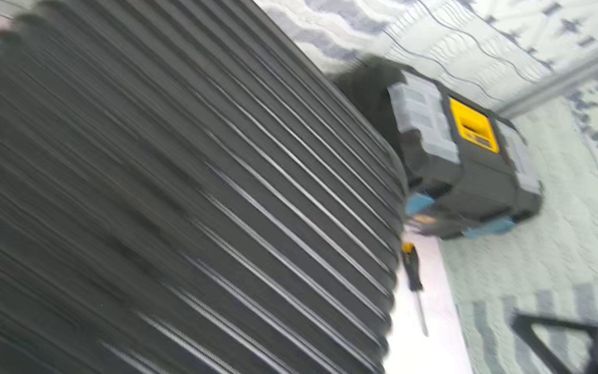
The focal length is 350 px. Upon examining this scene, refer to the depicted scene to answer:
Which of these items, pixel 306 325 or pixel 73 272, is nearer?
pixel 73 272

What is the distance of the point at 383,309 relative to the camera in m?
0.295

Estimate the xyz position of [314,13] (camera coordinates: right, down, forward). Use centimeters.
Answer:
(1.5, -22.6, 52.7)

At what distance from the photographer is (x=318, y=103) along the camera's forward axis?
0.348 meters

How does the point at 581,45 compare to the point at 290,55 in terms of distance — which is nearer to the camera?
the point at 290,55

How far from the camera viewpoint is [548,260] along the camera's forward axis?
746mm

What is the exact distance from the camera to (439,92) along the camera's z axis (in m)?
0.626

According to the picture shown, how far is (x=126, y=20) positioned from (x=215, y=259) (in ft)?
0.537

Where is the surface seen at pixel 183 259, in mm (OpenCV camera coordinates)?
(-68, 40, 194)

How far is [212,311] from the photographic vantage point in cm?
19.4

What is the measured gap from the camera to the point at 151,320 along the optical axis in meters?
0.168

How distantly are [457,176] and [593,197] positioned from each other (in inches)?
12.02

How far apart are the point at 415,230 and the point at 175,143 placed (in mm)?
620

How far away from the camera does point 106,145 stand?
0.188 m

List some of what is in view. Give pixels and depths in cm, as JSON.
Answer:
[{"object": "black toolbox", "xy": [462, 153], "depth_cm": 58.4}]

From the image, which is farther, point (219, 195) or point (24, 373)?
point (219, 195)

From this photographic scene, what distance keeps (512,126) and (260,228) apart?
68.6 cm

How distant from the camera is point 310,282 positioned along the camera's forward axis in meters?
0.253
